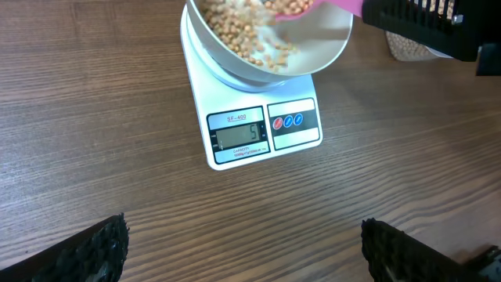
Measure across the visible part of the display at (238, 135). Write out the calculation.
True span ~ 4.9 cm
Opposite edges: (217, 140), (259, 132)
Span in pixels = sqrt((259 - 217)**2 + (140 - 132)**2) = 43 px
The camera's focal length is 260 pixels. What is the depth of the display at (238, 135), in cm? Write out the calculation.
Depth = focal length * true span / span in pixels = 260 * 4.9 / 43 = 29.6 cm
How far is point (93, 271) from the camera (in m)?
0.079
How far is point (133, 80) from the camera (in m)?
0.270
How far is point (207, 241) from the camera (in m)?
0.275
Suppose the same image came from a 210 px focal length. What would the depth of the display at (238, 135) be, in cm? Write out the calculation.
Depth = focal length * true span / span in pixels = 210 * 4.9 / 43 = 23.9 cm
